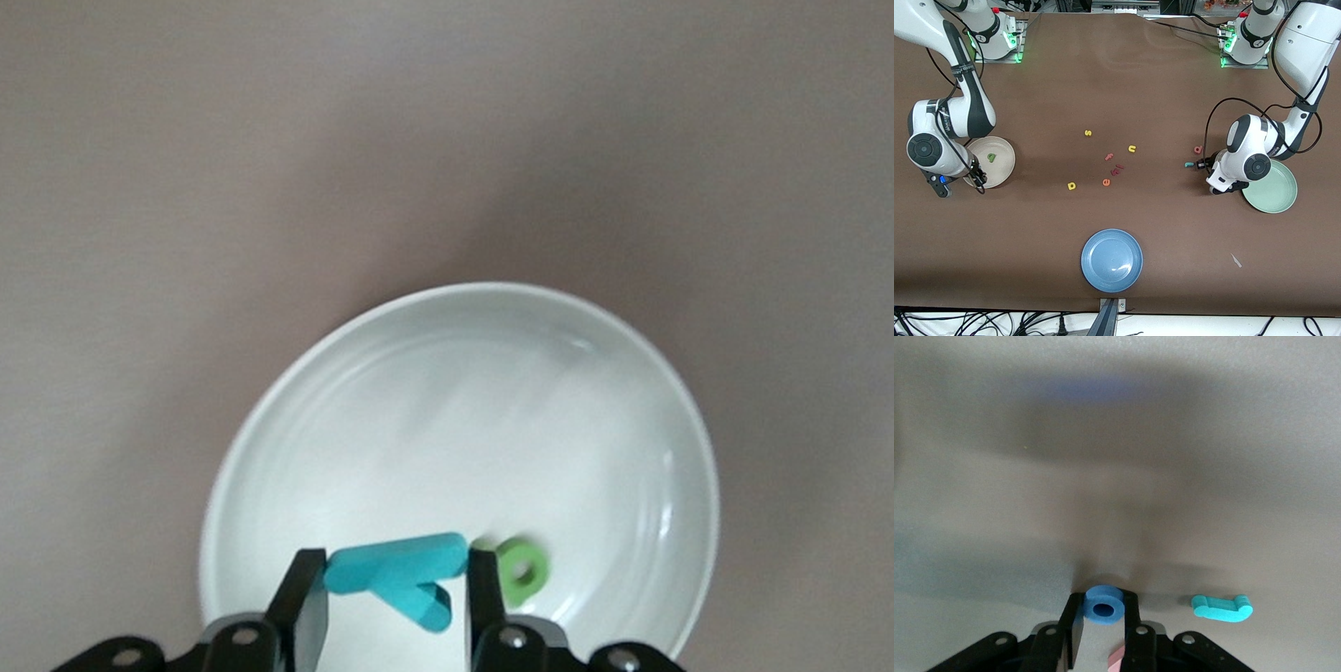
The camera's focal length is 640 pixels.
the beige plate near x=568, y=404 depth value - 10.0 inches
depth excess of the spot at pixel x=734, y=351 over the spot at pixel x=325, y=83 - 2.0 inches
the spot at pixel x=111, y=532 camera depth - 8.8 inches
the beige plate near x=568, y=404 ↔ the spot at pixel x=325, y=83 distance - 5.9 inches
